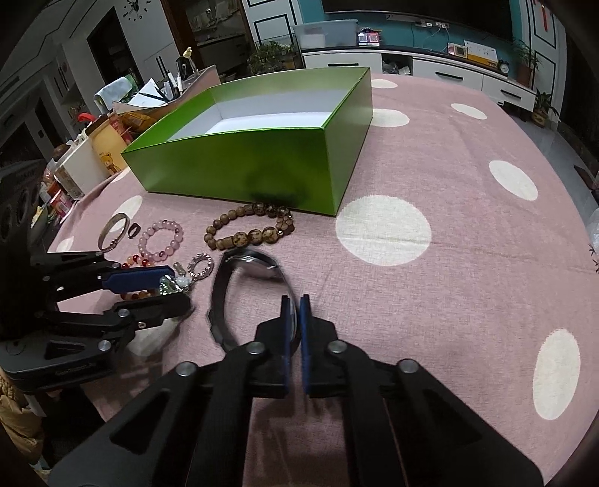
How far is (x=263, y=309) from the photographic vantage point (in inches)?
5.53

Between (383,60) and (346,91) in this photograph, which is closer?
(346,91)

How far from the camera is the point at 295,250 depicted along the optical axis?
163mm

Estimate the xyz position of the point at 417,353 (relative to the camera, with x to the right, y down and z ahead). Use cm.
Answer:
(6.7, 6.0, 10.4)

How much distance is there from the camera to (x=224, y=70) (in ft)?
8.371

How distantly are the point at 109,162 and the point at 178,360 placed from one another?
0.460m

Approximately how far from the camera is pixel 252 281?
15.5cm

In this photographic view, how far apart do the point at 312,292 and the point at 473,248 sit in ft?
0.401

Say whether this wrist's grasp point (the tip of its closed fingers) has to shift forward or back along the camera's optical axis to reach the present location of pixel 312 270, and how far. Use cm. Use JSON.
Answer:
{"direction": "forward", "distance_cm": 2.2}

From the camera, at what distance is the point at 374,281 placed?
0.449 ft

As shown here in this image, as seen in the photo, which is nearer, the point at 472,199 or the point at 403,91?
the point at 472,199

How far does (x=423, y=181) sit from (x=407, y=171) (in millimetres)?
20

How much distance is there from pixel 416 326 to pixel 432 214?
92mm

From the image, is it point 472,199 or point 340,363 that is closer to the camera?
point 340,363

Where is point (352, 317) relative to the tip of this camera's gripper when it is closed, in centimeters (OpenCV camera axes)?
(3.1, 0.6, -0.3)

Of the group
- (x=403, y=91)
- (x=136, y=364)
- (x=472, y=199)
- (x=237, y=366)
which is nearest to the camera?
(x=237, y=366)

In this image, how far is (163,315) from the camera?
12.3 cm

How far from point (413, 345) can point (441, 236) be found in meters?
0.083

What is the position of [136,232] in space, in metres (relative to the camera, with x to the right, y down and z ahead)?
(-0.184, -0.013, 0.219)

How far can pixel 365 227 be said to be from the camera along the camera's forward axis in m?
0.163

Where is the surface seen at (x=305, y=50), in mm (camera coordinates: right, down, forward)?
(67, -1483, 1308)

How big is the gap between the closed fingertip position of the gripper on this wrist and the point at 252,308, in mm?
32

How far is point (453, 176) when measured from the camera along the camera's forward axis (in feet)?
0.583

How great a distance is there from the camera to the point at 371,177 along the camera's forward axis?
195mm

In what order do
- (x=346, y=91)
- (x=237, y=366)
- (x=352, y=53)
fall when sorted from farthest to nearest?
1. (x=352, y=53)
2. (x=346, y=91)
3. (x=237, y=366)

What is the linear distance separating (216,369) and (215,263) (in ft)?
0.366

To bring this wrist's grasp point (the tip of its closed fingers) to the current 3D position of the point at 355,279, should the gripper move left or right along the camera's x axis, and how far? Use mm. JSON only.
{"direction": "right", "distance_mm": 36}
